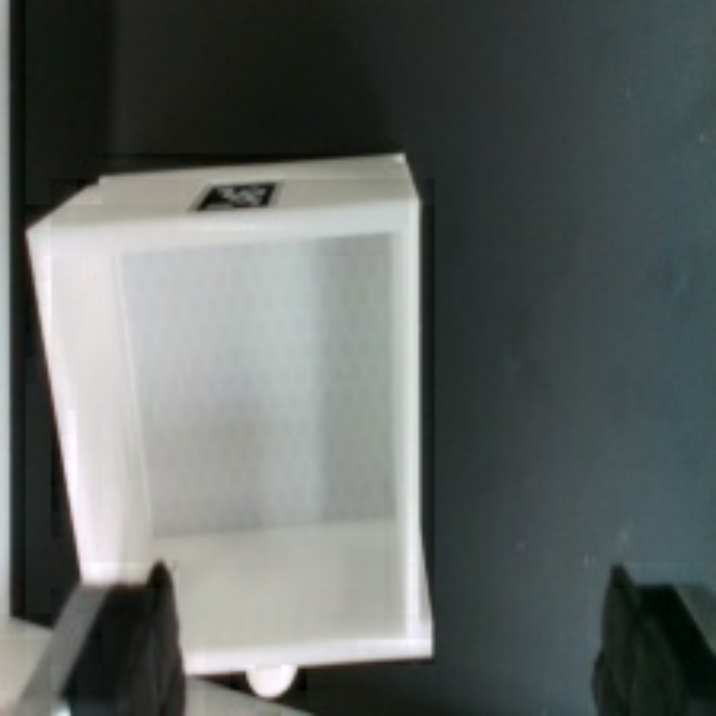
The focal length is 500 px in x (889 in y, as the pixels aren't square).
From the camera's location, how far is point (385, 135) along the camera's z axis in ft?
0.563

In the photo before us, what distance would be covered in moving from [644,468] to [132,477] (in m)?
0.195

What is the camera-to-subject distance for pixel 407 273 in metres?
0.136

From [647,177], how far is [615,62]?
2.6cm

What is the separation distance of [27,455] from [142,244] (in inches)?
3.93

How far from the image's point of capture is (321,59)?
167mm

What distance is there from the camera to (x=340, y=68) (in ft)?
0.549

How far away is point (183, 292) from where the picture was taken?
180 mm

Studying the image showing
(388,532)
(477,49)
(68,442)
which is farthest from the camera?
(388,532)

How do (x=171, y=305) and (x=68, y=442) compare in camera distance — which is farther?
(x=171, y=305)

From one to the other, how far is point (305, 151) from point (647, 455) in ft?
0.478

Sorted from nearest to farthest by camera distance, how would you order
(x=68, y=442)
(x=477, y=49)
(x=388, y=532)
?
(x=68, y=442) → (x=477, y=49) → (x=388, y=532)

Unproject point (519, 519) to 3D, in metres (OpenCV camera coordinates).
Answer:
(0.062, 0.038, 0.202)

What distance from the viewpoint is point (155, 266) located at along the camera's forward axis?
0.178 m

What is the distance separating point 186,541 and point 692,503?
0.199 metres

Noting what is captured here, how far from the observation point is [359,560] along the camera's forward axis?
183 mm

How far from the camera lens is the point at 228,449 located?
7.54 inches

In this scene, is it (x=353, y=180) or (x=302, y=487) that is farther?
(x=302, y=487)

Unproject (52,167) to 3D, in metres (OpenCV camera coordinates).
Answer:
(-0.106, -0.036, 0.173)

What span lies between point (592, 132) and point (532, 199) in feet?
0.075

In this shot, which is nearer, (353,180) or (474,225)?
(353,180)

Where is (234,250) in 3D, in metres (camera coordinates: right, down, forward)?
(-0.045, -0.020, 0.177)

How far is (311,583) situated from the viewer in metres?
0.177
